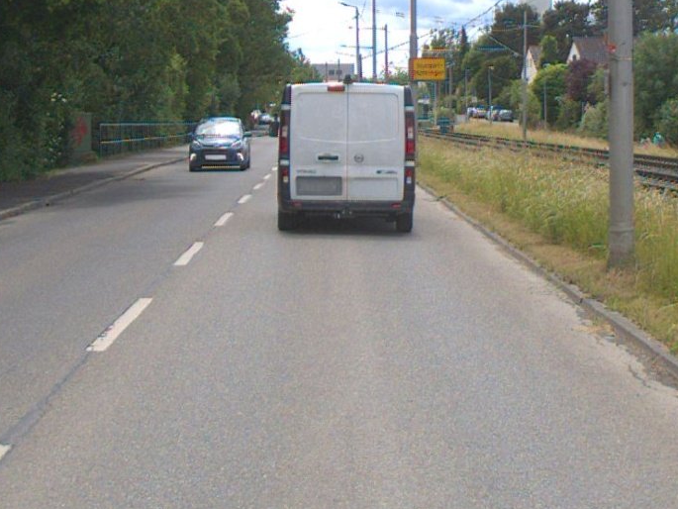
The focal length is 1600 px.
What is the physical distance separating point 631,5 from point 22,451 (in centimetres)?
828

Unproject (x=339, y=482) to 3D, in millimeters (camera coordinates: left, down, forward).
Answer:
(1, 927, 6937)

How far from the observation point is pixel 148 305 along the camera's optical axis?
13.2 meters

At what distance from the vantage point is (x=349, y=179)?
20.5m

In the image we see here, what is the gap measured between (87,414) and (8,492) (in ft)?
5.63

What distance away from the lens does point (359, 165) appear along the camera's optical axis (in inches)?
805

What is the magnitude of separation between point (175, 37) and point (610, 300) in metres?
48.7

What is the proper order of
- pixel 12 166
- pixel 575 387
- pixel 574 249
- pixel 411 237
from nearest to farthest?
pixel 575 387
pixel 574 249
pixel 411 237
pixel 12 166

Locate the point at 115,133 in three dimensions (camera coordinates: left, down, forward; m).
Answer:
(8.45, -4.38, 60.43)

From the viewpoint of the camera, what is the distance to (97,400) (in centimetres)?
886

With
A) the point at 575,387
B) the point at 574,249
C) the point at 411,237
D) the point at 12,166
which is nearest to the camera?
the point at 575,387

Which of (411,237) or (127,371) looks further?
(411,237)

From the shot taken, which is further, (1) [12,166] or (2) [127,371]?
(1) [12,166]

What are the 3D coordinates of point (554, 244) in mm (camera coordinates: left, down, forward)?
(-2579, -124, 19121)

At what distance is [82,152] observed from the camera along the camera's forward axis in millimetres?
54837

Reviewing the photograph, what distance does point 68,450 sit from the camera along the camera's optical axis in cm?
758

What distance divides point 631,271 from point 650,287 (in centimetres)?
77

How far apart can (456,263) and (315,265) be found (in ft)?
5.36

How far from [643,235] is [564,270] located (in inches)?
63.7

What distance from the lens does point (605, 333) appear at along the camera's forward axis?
12037mm

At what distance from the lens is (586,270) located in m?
15.0

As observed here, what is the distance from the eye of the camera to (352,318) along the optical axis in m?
12.5
